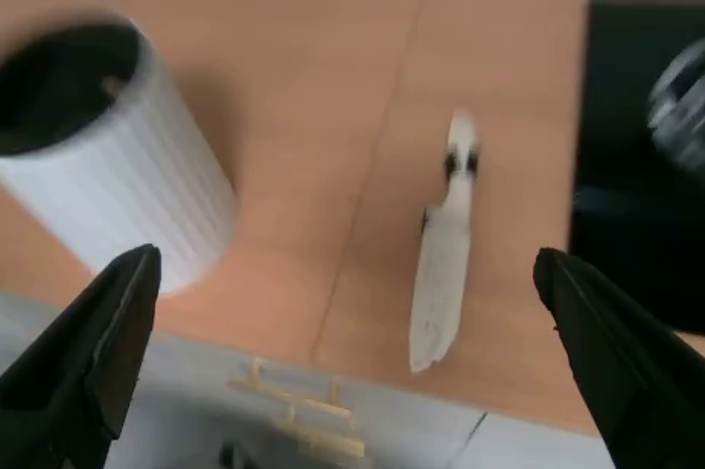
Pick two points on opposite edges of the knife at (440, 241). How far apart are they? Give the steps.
True span ≈ 4.5 cm
Edges: (421, 239), (470, 246)
Apparent span = √((470 − 421)² + (246 − 239)²) = 49 px
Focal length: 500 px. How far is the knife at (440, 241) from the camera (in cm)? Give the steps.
Depth = focal length × true span / apparent span = 500 × 4.5 / 49 = 45.9 cm
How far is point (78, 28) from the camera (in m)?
0.385
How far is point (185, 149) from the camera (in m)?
0.405
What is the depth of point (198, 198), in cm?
44.1
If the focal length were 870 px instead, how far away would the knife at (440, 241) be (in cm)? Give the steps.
Depth = focal length × true span / apparent span = 870 × 4.5 / 49 = 79.9 cm
